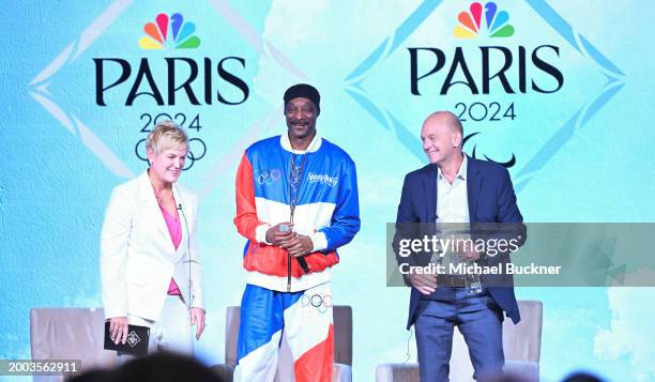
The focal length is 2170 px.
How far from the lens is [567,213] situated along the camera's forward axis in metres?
11.0

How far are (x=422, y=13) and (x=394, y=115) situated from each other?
55cm

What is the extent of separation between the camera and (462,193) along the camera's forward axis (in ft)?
31.8

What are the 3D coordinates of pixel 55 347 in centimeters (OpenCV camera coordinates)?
(-131, 75, 1039)

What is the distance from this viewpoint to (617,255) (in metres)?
10.9

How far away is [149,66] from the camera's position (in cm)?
1118

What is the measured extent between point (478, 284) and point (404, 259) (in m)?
0.64

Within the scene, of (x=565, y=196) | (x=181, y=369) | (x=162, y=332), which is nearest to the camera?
(x=181, y=369)

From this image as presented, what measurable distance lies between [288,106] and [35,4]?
1.89 metres

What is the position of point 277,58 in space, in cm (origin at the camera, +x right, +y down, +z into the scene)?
(-26, -68, 1112)

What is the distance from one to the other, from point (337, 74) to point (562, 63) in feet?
3.77

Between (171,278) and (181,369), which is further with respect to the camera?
(171,278)

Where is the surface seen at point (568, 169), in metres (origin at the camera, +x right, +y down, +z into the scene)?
(1.23, -0.11, 11.06)

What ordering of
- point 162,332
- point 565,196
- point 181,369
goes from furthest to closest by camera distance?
point 565,196 > point 162,332 > point 181,369

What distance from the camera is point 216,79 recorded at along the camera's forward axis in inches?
440

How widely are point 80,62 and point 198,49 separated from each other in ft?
2.01

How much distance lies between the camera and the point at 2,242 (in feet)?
36.7

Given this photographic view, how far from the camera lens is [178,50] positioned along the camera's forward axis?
36.7 ft

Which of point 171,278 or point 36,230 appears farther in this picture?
point 36,230

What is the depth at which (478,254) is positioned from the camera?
9.61 metres

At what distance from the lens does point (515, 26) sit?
11102 millimetres

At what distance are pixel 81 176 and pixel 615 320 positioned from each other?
2.83 m

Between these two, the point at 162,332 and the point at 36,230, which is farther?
the point at 36,230
